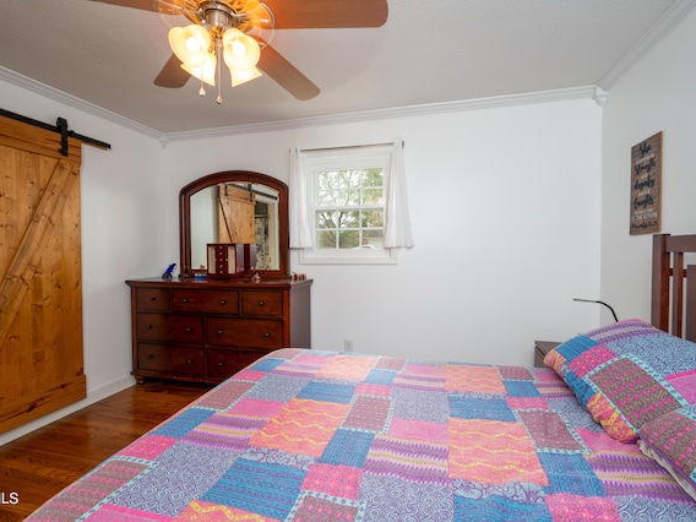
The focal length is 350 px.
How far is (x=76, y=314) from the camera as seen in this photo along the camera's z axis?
2739mm

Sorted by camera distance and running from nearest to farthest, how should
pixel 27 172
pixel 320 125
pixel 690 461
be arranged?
pixel 690 461, pixel 27 172, pixel 320 125

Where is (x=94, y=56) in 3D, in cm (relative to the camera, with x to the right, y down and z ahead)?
(-154, -124, 211)

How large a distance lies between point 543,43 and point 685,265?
142 centimetres

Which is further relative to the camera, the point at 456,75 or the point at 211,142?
the point at 211,142

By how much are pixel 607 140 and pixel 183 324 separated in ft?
12.0

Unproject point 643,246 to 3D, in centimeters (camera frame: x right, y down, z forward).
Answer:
(179, -9, 211)

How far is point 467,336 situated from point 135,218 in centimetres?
320

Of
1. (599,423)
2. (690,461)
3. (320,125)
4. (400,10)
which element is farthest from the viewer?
(320,125)

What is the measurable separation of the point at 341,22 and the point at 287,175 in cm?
198

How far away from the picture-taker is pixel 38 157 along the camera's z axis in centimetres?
245

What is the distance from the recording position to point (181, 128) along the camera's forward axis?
132 inches

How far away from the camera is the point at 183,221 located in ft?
11.6

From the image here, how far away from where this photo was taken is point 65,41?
6.38 ft

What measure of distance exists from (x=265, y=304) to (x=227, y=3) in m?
2.03

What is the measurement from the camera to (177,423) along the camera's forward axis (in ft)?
3.72

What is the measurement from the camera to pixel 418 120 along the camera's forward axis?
2.94 m

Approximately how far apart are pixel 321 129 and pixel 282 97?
56 cm

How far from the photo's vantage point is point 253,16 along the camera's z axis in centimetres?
135

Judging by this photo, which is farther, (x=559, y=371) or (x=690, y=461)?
(x=559, y=371)

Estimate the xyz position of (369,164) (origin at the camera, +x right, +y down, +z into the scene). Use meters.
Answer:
(0.19, -0.86, 3.10)

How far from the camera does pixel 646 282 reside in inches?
81.4

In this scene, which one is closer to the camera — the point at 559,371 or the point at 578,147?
the point at 559,371
